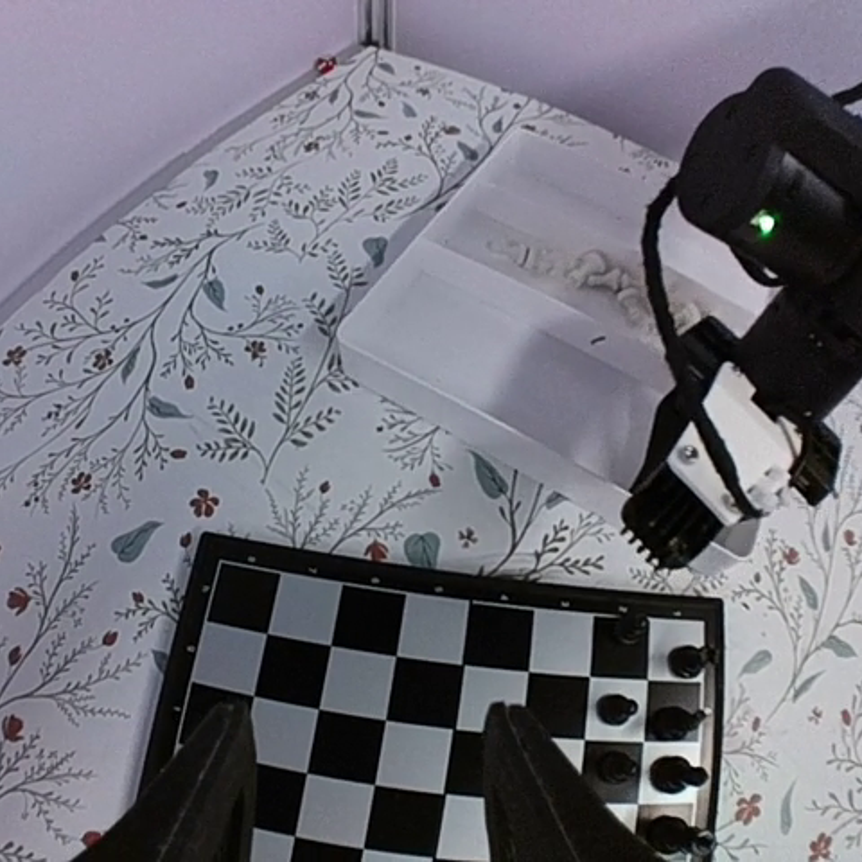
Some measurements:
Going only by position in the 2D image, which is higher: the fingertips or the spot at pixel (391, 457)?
the spot at pixel (391, 457)
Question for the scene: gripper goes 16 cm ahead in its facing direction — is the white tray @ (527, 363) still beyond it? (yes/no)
yes
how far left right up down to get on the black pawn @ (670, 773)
right by 14.4 cm / down by 16.6 cm
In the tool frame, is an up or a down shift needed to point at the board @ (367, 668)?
down
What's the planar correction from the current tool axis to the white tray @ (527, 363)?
right by 9.9 cm / down by 4.1 cm
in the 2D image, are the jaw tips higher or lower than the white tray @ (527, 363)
lower
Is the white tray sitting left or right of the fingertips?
right
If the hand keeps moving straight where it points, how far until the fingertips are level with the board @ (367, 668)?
13.5 cm
